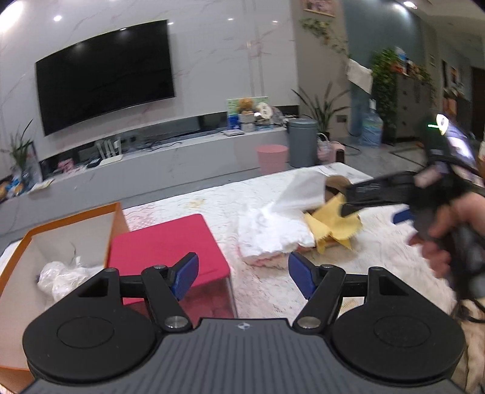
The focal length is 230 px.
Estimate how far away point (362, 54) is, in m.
2.038
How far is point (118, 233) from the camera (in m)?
0.296
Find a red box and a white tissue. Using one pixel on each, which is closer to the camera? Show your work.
Red box: at (162, 244), depth ~ 23.4 cm
White tissue: at (272, 230), depth ~ 34.4 cm
Compare the depths: 23.4 < 34.4
Closer: red box
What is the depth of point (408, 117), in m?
2.267
